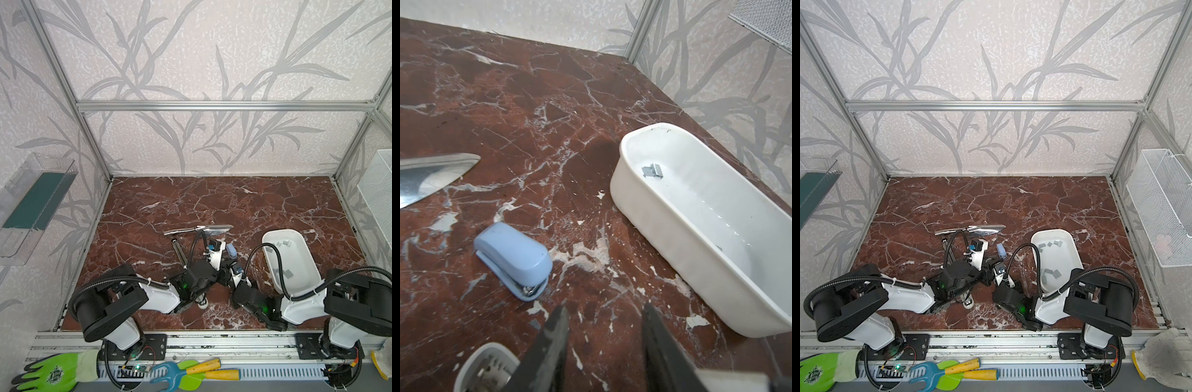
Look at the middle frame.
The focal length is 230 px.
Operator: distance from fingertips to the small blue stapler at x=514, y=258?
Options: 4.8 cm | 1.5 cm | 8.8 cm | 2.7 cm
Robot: 8.8 cm
